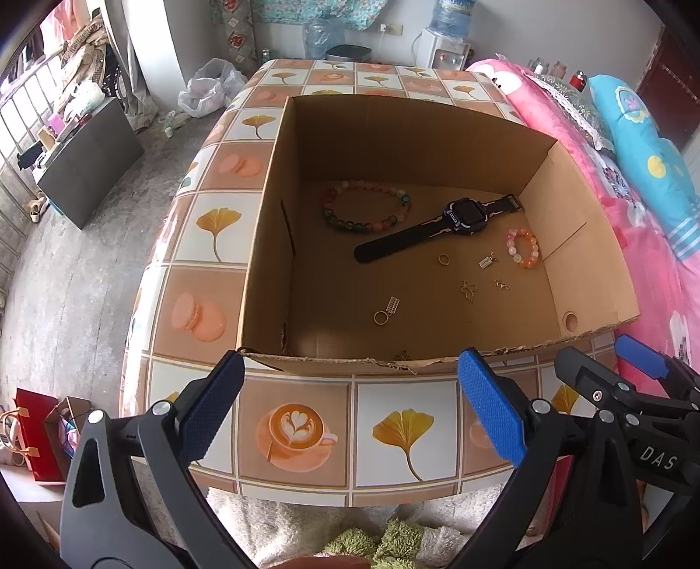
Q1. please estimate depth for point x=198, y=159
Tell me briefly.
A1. Approximately 31.4 centimeters.

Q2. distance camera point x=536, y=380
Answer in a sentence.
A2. The camera is 21.5 centimeters from point x=536, y=380.

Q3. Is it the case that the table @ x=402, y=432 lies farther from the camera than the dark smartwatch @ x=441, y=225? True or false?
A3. false

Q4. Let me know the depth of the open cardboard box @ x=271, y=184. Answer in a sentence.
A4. That's 15.4 centimeters.

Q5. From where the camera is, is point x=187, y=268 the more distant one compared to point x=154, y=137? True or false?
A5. false

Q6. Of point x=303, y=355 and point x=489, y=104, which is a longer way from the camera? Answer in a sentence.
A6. That's point x=489, y=104.

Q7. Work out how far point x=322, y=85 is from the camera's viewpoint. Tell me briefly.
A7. Approximately 42.4 centimeters.

